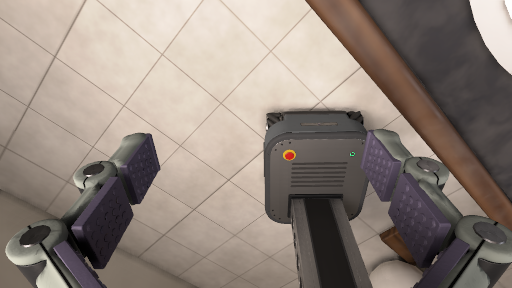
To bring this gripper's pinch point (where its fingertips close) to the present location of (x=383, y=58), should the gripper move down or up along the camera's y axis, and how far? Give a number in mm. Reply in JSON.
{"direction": "up", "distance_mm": 90}

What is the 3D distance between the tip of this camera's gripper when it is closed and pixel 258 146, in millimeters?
1139

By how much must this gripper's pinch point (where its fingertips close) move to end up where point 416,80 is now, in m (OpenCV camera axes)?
(0.171, -0.071, 0.151)

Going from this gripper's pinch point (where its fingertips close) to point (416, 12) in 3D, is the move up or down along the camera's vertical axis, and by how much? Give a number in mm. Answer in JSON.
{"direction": "up", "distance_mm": 132}

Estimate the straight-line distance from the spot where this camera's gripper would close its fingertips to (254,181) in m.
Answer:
1.27

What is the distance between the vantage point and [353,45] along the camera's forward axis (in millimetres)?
270

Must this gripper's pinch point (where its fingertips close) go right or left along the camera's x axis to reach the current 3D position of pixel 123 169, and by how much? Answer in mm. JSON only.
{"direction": "left", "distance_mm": 57}

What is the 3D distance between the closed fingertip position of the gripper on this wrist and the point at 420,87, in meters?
0.24

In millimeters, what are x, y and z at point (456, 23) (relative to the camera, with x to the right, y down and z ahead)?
(200, -120, 270)

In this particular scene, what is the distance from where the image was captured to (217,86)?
1.12 metres

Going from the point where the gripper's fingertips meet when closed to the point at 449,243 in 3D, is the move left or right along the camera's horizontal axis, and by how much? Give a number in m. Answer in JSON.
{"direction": "right", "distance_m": 0.059}

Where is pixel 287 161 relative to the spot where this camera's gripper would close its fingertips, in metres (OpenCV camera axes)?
(0.117, 0.063, 0.878)

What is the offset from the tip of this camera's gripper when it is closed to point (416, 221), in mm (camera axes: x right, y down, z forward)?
(54, 24, -46)

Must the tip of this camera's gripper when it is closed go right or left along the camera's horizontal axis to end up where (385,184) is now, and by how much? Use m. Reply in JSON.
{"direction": "right", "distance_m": 0.054}

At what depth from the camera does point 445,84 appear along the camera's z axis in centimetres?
30.4

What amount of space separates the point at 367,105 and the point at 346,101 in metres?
0.10

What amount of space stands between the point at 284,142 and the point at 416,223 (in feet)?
2.90

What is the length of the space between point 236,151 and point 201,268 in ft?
3.20

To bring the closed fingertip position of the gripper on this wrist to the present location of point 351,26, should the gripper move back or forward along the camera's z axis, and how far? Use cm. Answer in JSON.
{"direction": "forward", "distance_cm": 12.0}

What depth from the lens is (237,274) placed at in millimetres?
1830
